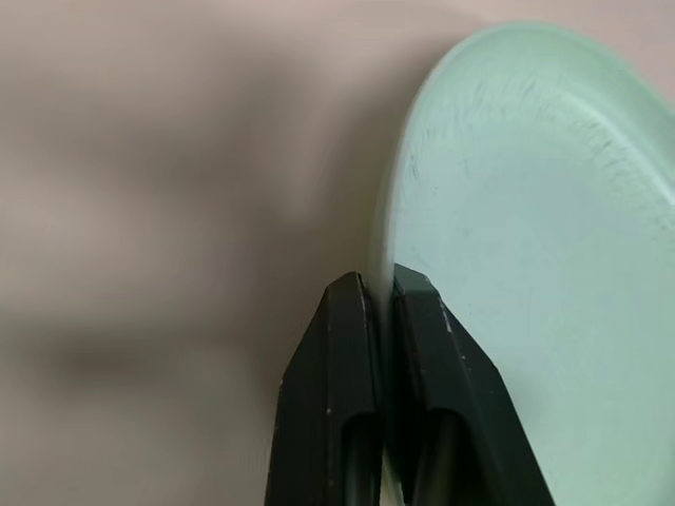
I'd like the distance from the camera to the green plate seen at x=548, y=242. Give it in cm. Tell me briefly.
14.4 cm from the camera.
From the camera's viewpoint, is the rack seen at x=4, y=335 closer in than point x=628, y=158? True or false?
I'd need a view that shows the rack, and this one doesn't.
which one closer to camera, point x=541, y=114 or point x=228, y=220? Answer in a sentence.
The closer one is point x=228, y=220.
